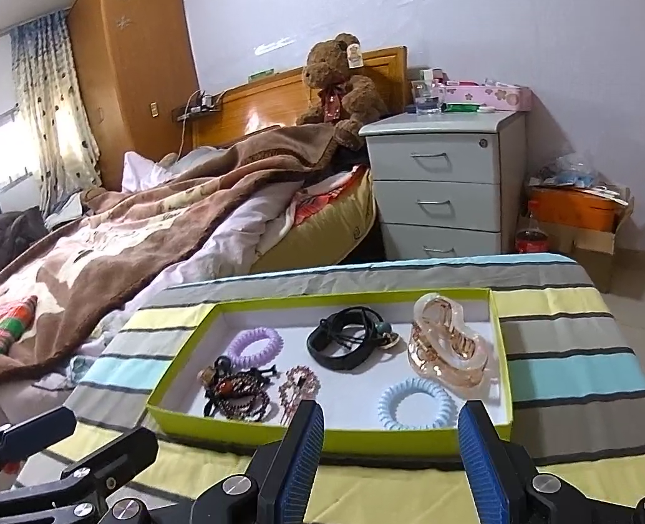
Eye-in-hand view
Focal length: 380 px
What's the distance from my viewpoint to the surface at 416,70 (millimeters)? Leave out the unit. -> 1352
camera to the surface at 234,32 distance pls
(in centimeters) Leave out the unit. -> 185.0
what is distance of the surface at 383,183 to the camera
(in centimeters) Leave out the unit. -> 112.5
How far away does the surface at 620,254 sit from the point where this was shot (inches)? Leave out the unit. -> 44.0
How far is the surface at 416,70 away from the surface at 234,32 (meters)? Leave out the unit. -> 1.133
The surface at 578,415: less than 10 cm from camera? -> No.
